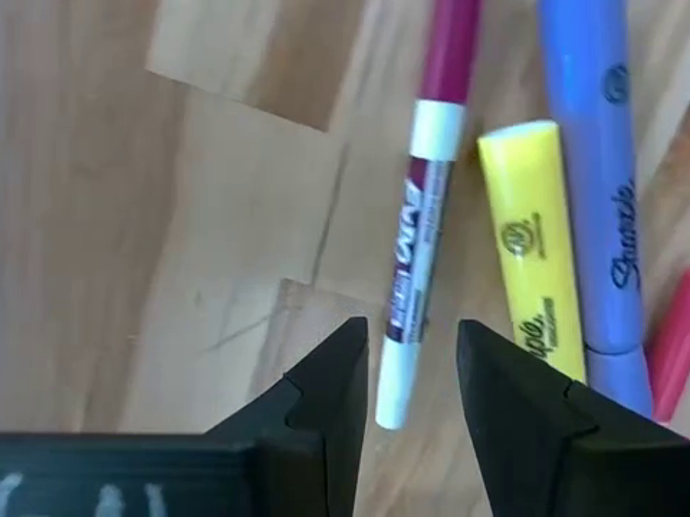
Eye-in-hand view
- As the camera sees it, on which side, left or right, is the blue marker @ (x=598, y=171) free to be touched without a sideways swipe also catching the maroon cap @ (x=452, y=52)? Answer in JSON.
- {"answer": "right"}
- Turning the picture 90 degrees clockwise into portrait, which half would hold the blue marker @ (x=598, y=171), the bottom or top? Answer in JSON.
- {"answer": "bottom"}
- Rotating the image by a half turn, which half holds the maroon cap @ (x=452, y=52), left or right? Answer in JSON.
- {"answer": "left"}
